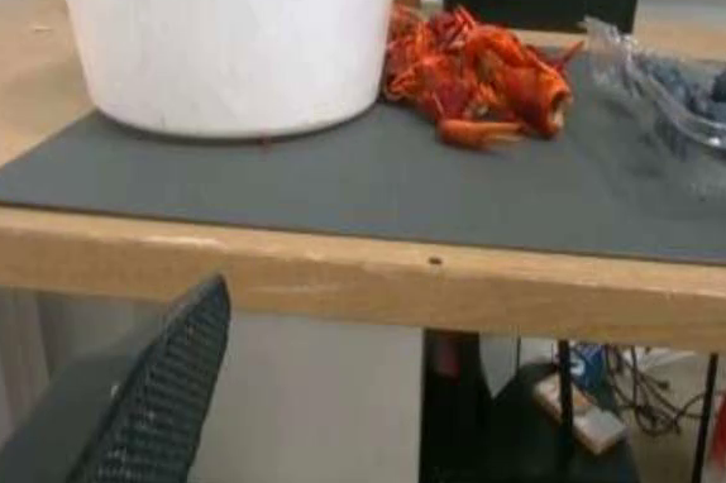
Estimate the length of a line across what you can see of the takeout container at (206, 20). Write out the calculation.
Real size ≈ 17.7 cm
Opposite edges: (70, 14), (386, 29)
Size in pixels = √((386 - 70)² + (29 - 14)²) = 316 px
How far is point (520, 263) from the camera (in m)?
0.256
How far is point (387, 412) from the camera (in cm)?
108.9
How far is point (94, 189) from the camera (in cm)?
28.4
